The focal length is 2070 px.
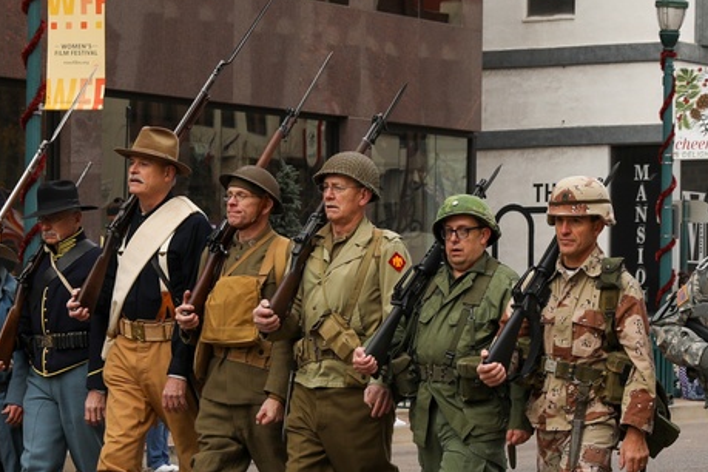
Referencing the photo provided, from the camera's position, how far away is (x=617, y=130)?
34472 mm

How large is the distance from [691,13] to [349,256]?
25794mm

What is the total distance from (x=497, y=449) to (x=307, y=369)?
3.37 ft

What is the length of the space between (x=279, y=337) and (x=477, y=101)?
69.5 feet

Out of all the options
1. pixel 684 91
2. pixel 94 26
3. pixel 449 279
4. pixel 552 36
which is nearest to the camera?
pixel 449 279

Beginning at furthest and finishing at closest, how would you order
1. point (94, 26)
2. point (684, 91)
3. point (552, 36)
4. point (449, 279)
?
point (552, 36) → point (684, 91) → point (94, 26) → point (449, 279)

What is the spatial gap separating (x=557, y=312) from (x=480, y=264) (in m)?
0.58

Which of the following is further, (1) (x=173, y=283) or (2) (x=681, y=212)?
(2) (x=681, y=212)

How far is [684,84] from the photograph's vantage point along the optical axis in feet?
81.7

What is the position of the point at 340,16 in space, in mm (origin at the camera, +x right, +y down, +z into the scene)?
(-182, -2908, 27610)

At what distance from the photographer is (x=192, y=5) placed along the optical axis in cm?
2533

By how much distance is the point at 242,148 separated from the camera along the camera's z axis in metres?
26.3

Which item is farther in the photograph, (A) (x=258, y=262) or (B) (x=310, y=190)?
(B) (x=310, y=190)

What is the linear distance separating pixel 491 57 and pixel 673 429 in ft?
90.6

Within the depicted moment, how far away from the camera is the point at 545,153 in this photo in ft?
116

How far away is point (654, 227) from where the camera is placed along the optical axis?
34.3 metres

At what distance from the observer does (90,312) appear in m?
10.0

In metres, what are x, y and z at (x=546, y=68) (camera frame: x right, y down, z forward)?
(3.28, -2.84, 35.33)

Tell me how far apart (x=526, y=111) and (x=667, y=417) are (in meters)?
27.1

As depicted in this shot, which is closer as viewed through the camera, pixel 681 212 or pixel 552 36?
pixel 681 212

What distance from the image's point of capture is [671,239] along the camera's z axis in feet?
83.4

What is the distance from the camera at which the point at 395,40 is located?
2863 cm

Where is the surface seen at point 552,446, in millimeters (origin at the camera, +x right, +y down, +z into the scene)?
(810, 857, 8400)
